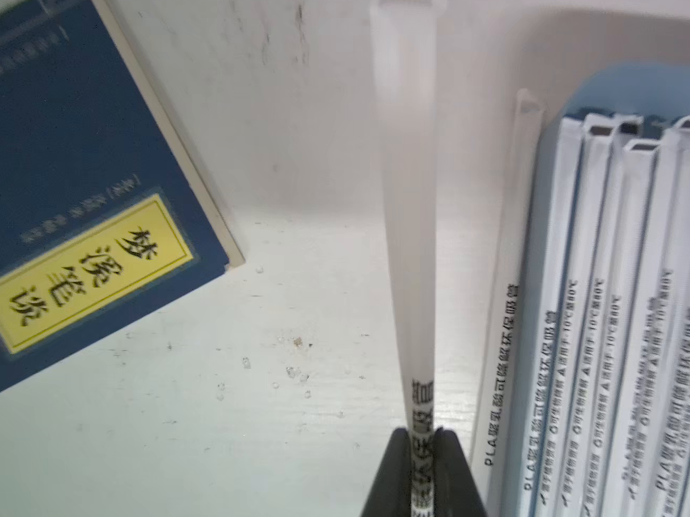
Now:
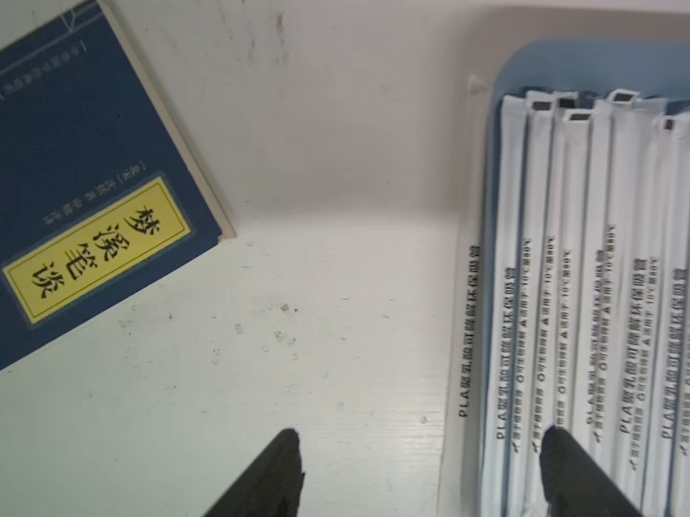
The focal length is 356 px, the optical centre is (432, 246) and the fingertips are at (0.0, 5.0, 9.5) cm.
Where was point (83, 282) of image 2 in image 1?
[70, 310]
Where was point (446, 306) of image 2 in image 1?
[477, 345]
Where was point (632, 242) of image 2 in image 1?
[687, 290]
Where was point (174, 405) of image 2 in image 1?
[173, 440]
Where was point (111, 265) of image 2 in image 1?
[101, 292]
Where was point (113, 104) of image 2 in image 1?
[102, 106]
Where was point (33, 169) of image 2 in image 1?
[9, 179]
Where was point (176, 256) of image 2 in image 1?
[177, 284]
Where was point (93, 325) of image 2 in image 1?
[83, 355]
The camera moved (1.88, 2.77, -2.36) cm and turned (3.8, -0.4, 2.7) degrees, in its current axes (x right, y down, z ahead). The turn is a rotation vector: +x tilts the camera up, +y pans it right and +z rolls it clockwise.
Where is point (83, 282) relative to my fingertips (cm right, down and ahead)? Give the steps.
Match in image 1: (70, 310)
Lens distortion: small
With the camera's turn undone = (70, 310) rotated by (-3.8, 0.4, -2.7) degrees = (73, 351)
Shift in y = 351 - 282 = 69 px
Pixels from centre = 351 - 246 = 105 px
Depth = (focal length · move down - pixels from centre · move ahead) / shift = (356 · 2.77 - 105 · (-2.36)) / 69 = (986.12 - (-247.8)) / 69 = 1233.92 / 69 = 17.9 cm
Right of the camera = (x - centre x) · depth / focal length = (83 - 432) · 17.9 / 356 = -17.5 cm
Down from the camera = (y - centre y) · depth / focal length = (282 - 246) · 17.9 / 356 = 1.8 cm
Offset = (right, down, depth) - fingertips = (-17.5, 1.8, 17.9) - (0.0, 5.0, 9.5) = (-17.5, -3.2, 8.4) cm
Between the fingers? no
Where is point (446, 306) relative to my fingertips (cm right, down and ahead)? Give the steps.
Match in image 1: (477, 345)
Lens distortion: small
With the camera's turn undone = (477, 345) rotated by (-3.8, 0.4, -2.7) degrees = (486, 369)
Shift in y = 369 - 306 = 63 px
Pixels from centre = 369 - 246 = 123 px
Depth = (focal length · move down - pixels from centre · move ahead) / shift = (356 · 2.77 - 123 · (-2.36)) / 63 = (986.12 - (-290.28)) / 63 = 1276.4 / 63 = 20.3 cm
Right of the camera ≈ 0.8 cm
Down from the camera ≈ 3.2 cm
Offset = (right, down, depth) - fingertips = (0.8, 3.2, 20.3) - (0.0, 5.0, 9.5) = (0.8, -1.8, 10.8) cm
Between the fingers? no
